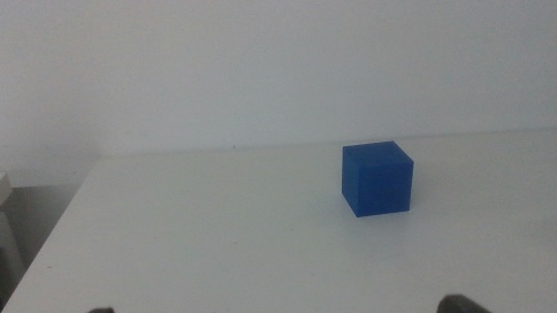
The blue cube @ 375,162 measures 6.4 cm across.
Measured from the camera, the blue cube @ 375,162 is 46.1 cm away.
